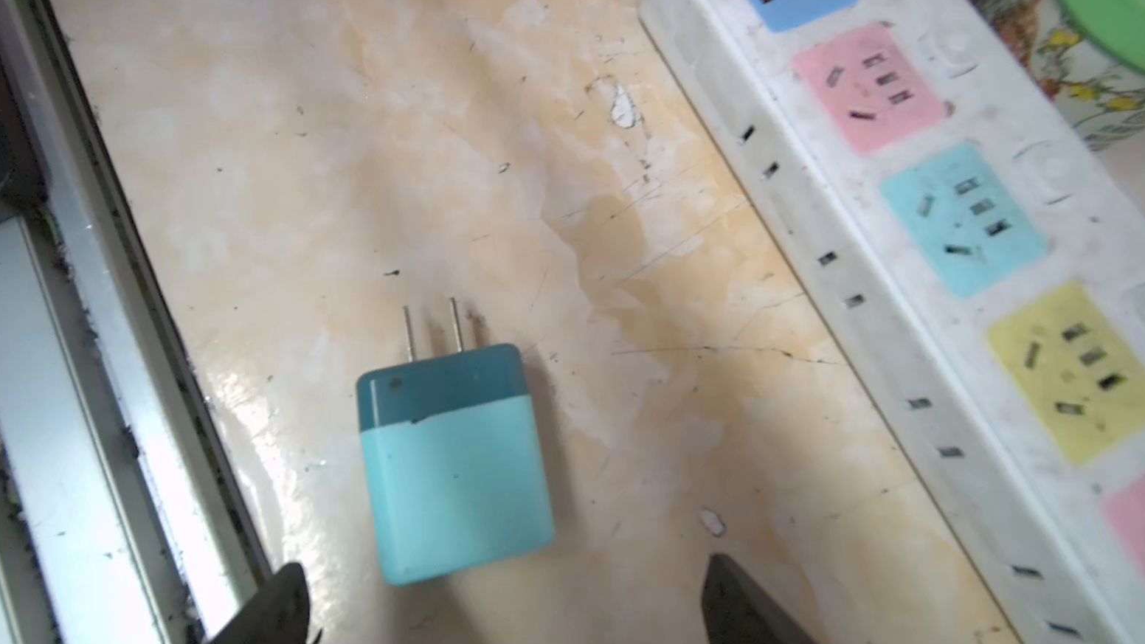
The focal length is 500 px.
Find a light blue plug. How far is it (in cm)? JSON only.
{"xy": [450, 462], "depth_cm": 11.7}
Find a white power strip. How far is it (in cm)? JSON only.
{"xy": [933, 201], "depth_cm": 13.2}
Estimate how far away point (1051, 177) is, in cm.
13.4
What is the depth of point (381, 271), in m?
0.151
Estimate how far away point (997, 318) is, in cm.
12.4
